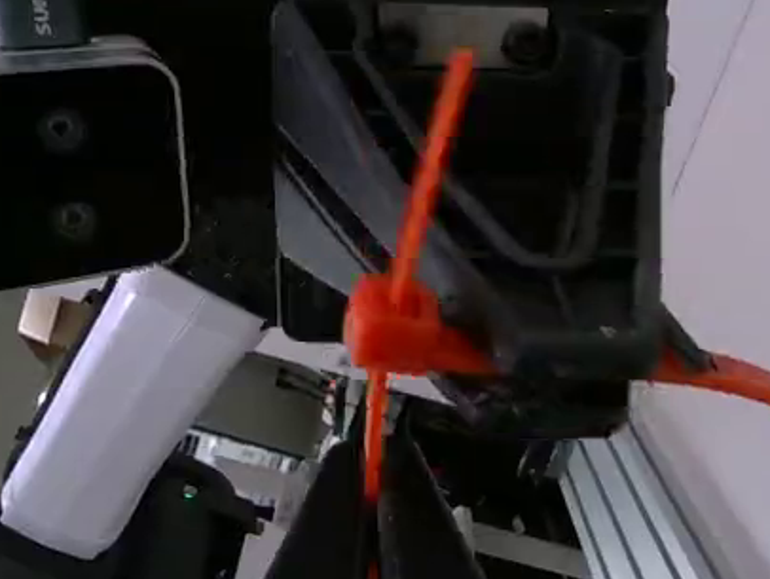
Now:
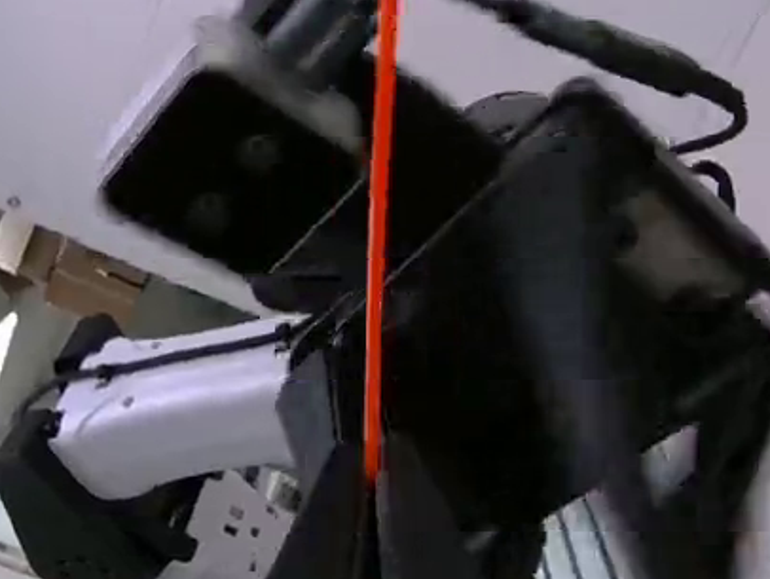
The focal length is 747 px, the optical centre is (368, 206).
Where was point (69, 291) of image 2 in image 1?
hidden
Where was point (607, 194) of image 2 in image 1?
moved
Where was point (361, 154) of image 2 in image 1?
moved
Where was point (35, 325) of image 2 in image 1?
hidden
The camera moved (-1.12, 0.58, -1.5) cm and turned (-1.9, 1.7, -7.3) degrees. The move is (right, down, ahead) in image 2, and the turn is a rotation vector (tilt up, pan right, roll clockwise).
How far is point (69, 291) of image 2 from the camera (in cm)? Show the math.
Match in image 1: hidden, so can't triangulate
Depth by eye ≈ 286.2 cm
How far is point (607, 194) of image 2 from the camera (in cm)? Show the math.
Match in image 1: it moved, so can't triangulate
Depth by eye ≈ 13.7 cm
